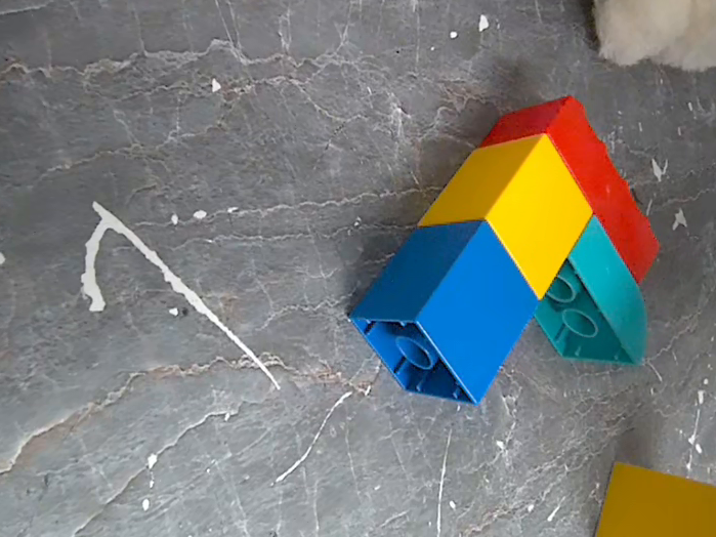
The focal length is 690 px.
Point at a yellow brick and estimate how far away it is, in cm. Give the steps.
Position in the image: (509, 189)
Edge pixels: (461, 166), (578, 239)
Size in the image = sqrt((578 - 461)^2 + (239 - 166)^2) = 138 px
Real size ≈ 4.3 cm
Depth = focal length * real size / size in the image = 690 * 4.3 / 138 = 21.5 cm
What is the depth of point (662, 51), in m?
0.28
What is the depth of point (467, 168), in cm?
23.4
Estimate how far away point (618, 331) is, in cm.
22.7
